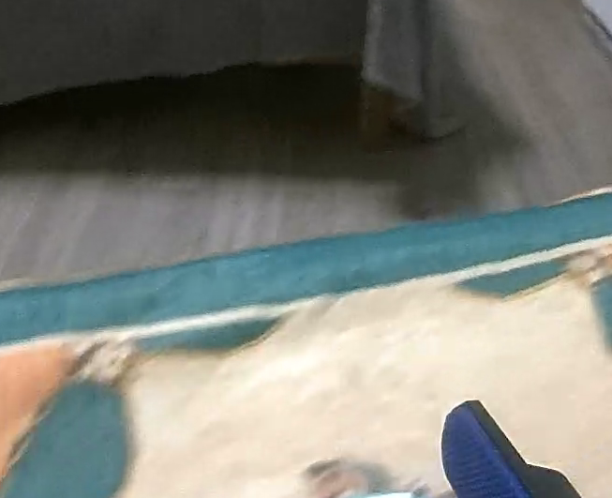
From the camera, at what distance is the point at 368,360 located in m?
0.329

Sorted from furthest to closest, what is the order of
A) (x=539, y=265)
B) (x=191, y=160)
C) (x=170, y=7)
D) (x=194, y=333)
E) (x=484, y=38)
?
(x=484, y=38) → (x=191, y=160) → (x=170, y=7) → (x=539, y=265) → (x=194, y=333)

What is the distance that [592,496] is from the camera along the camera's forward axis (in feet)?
0.879

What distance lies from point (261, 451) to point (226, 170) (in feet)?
1.860

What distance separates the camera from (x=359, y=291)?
354 mm

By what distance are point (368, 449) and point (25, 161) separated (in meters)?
0.755

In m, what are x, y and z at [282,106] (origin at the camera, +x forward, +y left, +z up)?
(0.918, 0.035, 0.231)

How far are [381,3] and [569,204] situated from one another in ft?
1.116

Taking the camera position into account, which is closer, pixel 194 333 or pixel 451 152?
pixel 194 333

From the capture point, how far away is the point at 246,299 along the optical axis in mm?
348

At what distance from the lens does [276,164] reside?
81.4cm

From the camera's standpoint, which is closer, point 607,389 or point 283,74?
point 607,389

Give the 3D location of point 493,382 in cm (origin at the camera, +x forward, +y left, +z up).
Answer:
(32.0, -11.1, -7.6)

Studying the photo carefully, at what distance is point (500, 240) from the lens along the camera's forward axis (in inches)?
14.93

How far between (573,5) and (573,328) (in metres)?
1.291

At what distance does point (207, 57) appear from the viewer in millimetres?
725

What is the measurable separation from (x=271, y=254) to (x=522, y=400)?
18.1cm

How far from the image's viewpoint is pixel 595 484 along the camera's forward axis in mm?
272

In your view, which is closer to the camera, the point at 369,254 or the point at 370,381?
the point at 370,381

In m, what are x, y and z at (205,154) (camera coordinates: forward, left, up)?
(0.834, 0.146, 0.140)

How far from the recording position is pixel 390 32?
63.7cm

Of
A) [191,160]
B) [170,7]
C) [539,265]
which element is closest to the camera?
[539,265]
